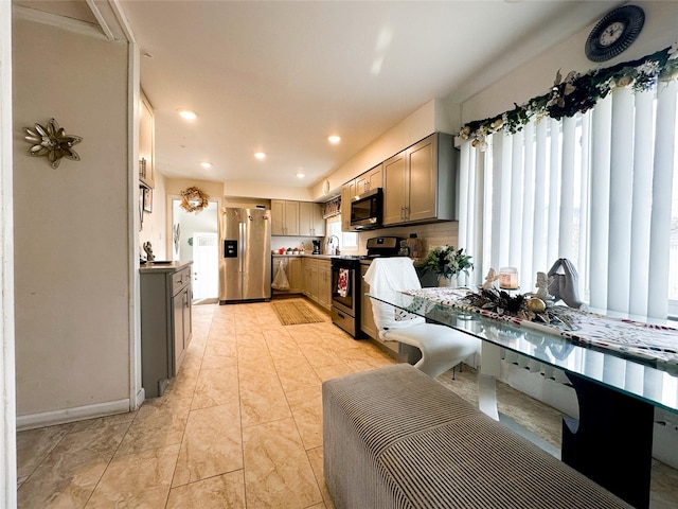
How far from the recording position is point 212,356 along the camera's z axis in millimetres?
2584

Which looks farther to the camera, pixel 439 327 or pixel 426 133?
pixel 426 133

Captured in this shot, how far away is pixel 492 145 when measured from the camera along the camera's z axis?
217cm

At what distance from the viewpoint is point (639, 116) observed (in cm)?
136

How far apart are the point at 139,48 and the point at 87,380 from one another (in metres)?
2.22

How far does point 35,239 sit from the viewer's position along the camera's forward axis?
1.54m

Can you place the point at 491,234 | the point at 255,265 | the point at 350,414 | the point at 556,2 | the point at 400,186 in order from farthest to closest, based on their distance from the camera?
the point at 255,265 → the point at 400,186 → the point at 491,234 → the point at 556,2 → the point at 350,414

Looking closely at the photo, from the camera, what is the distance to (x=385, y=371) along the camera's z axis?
3.87 ft

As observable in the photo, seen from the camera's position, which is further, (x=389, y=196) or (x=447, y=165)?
(x=389, y=196)

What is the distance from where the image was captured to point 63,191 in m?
1.58

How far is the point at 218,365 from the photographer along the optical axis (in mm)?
2400

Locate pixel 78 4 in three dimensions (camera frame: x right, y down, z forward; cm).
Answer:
(-150, -144, 150)

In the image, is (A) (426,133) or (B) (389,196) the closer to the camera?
(A) (426,133)

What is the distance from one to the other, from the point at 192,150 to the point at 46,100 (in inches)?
87.9

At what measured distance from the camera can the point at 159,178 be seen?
4.68 metres

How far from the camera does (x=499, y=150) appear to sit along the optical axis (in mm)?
2098

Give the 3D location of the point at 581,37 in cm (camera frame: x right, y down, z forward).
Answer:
(148, -132, 159)

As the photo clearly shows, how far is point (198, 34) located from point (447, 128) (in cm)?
207

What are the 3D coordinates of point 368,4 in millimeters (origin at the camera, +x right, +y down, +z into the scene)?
(163, -1394, 1454)

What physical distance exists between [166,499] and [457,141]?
311cm

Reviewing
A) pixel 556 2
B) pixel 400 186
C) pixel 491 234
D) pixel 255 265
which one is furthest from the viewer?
pixel 255 265

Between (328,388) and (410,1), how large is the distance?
2.04 m

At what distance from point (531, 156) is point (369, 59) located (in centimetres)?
137
